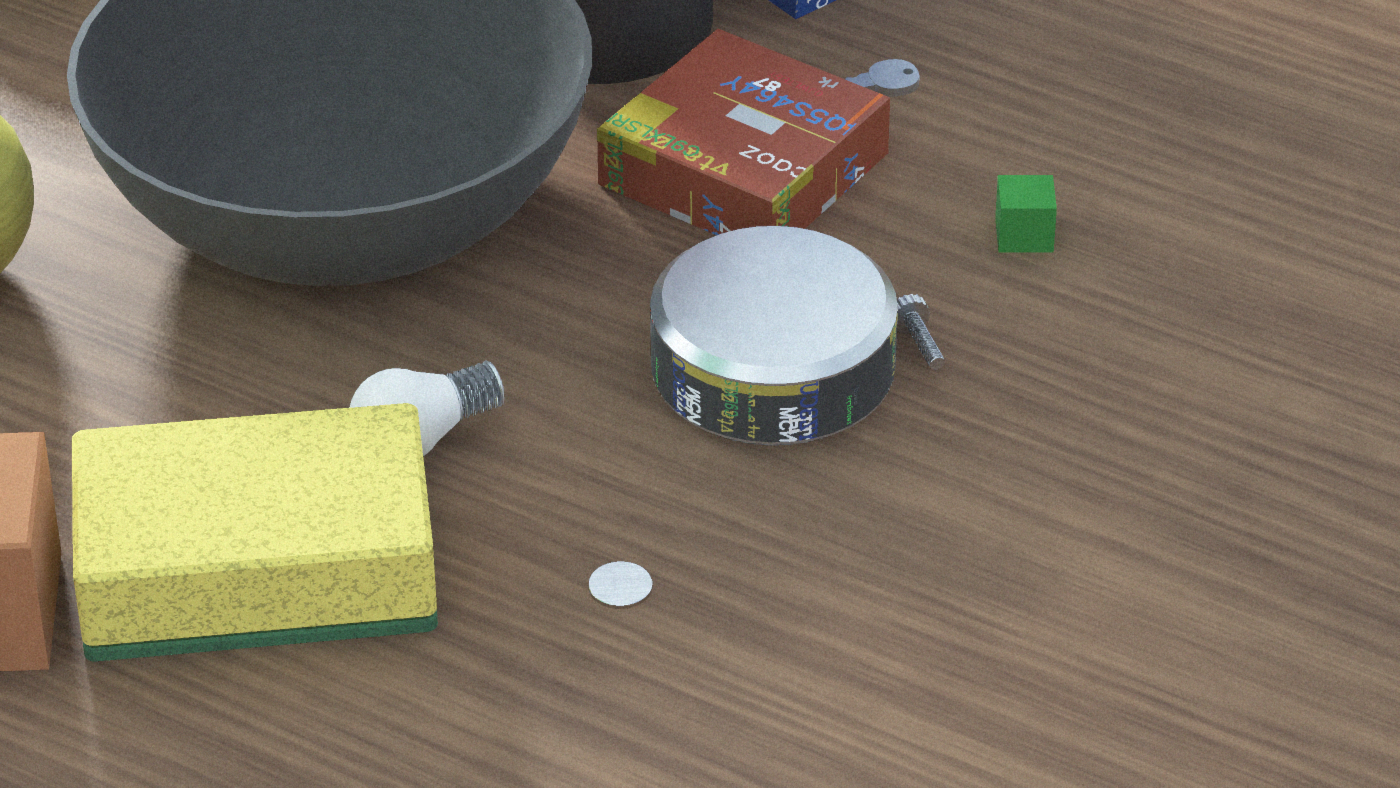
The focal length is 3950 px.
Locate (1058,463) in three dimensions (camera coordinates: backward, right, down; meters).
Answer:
(-1.340, 0.122, 0.024)

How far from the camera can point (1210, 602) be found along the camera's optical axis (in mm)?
1287

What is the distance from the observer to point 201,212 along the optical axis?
1.344 m

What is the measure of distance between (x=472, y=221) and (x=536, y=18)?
0.392 ft

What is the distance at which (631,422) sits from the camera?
53.41 inches

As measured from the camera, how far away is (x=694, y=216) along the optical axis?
1.436 meters

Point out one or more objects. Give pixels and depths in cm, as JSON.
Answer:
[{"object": "bolt", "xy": [915, 326], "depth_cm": 138.1}, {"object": "key", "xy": [889, 78], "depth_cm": 150.3}]

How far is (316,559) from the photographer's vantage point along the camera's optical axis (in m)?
1.251

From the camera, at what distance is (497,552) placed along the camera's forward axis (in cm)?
130.7

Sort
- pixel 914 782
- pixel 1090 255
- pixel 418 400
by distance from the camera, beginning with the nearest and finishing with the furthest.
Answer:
pixel 914 782
pixel 418 400
pixel 1090 255

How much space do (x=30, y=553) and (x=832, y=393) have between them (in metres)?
0.278

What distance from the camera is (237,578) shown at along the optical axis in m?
1.251

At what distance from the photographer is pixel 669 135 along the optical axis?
4.714 feet

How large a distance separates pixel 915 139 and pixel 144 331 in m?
0.299

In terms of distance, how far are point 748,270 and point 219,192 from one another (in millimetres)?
212

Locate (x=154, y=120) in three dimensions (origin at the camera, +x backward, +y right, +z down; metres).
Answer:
(-1.447, -0.200, -0.100)

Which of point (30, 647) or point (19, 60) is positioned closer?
point (30, 647)

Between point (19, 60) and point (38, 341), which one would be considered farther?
point (19, 60)
